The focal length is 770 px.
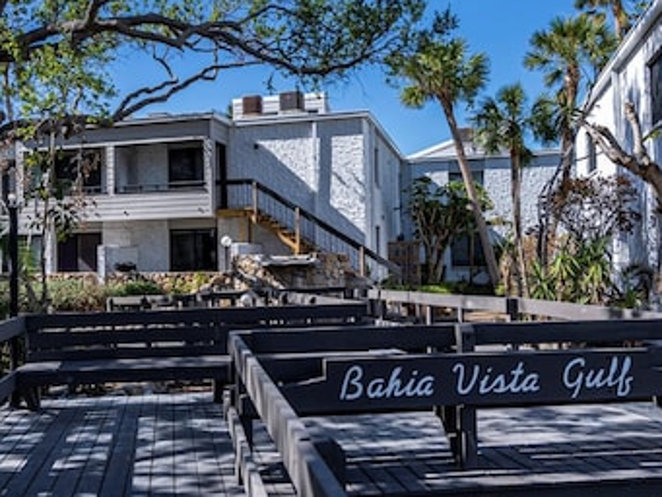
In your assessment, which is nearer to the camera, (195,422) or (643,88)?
(195,422)

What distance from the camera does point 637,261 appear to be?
14.9m

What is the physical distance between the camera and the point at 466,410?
16.2 feet

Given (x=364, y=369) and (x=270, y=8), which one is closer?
(x=364, y=369)

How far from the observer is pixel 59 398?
825cm

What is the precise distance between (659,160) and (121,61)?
12.1m

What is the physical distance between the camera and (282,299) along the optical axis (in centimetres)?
1258

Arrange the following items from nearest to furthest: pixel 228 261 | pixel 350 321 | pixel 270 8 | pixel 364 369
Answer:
pixel 364 369
pixel 350 321
pixel 270 8
pixel 228 261

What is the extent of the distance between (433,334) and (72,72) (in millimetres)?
12628

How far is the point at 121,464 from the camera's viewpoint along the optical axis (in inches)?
208

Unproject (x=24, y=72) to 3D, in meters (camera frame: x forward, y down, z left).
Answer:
(15.37, -3.65, 6.38)

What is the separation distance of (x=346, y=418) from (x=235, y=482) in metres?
2.69

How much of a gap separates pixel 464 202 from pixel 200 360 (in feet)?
68.4

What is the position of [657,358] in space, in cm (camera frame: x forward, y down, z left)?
(503, 69, -205)

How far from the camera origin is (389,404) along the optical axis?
14.8 ft

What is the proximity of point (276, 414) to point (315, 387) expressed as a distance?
5.80 ft

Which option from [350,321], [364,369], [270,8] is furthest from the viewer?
[270,8]

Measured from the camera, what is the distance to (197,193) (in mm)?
23845

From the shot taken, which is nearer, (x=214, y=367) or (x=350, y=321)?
(x=214, y=367)

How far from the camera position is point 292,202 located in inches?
945

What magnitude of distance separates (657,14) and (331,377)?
34.3 feet

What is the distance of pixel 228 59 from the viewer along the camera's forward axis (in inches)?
705

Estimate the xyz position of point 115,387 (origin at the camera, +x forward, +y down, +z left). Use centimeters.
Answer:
(1121, 205, 320)
